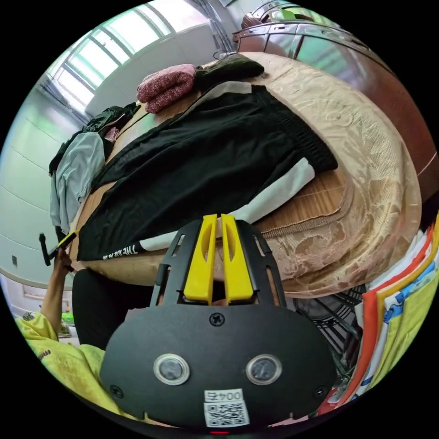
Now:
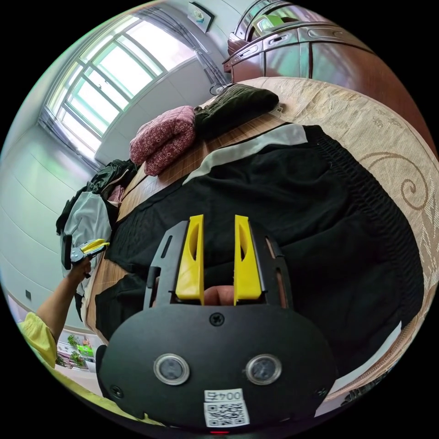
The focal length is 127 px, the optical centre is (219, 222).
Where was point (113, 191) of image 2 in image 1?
[108, 132]
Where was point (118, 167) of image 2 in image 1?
[115, 111]
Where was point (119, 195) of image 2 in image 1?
[114, 134]
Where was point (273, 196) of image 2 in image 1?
[235, 112]
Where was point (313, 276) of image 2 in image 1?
[247, 132]
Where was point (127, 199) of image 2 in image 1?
[123, 135]
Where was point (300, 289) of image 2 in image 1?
[240, 138]
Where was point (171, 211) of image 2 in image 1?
[168, 128]
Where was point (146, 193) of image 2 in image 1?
[144, 126]
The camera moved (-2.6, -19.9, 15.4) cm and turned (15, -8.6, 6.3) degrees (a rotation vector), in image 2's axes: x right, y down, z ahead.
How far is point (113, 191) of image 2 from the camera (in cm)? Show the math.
In image 1: (108, 132)
Lens distortion: too large to triangulate
Depth ≈ 80.3 cm
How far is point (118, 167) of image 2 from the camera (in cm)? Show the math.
In image 1: (115, 111)
Lens distortion: too large to triangulate
Depth ≈ 84.1 cm
